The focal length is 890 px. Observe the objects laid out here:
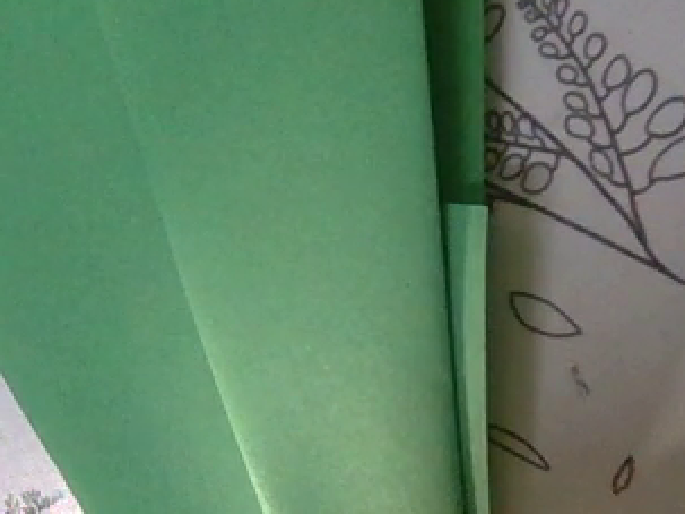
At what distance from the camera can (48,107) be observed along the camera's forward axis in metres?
0.105

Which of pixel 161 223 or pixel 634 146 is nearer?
pixel 634 146

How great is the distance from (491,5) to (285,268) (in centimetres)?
3.0

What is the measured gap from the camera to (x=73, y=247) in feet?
0.348

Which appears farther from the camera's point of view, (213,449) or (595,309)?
(213,449)

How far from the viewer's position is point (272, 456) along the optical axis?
89mm

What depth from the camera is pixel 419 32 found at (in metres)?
0.074

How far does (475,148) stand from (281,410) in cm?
3.3

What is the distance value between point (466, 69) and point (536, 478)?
0.115ft

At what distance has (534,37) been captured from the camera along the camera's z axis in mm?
71

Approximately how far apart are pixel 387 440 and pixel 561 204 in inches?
1.05

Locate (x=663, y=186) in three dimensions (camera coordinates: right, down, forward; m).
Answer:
(0.024, -0.005, 0.066)

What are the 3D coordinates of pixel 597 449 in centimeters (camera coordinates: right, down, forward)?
(2.1, 1.6, 7.2)

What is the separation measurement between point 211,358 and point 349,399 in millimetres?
18

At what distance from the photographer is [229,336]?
90 millimetres

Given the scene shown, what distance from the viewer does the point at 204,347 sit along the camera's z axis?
0.094 m

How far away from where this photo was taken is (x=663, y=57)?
0.065 metres

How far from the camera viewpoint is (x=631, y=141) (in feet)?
0.221

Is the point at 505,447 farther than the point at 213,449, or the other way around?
the point at 213,449

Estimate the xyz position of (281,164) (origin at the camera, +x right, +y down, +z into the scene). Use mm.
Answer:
(-6, -8, 82)
